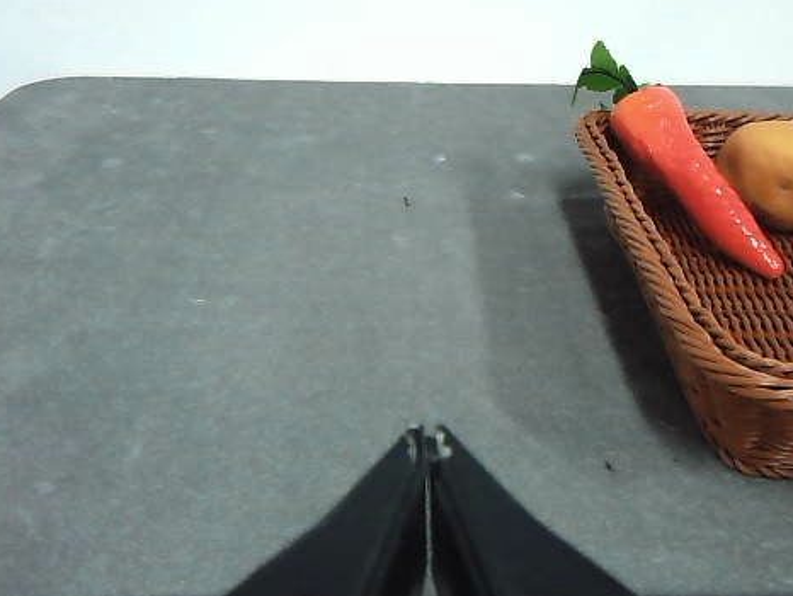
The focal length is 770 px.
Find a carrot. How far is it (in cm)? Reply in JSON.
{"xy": [650, 125], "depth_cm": 44.0}
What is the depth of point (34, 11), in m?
0.680
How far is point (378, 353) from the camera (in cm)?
36.1
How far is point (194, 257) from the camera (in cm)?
43.1
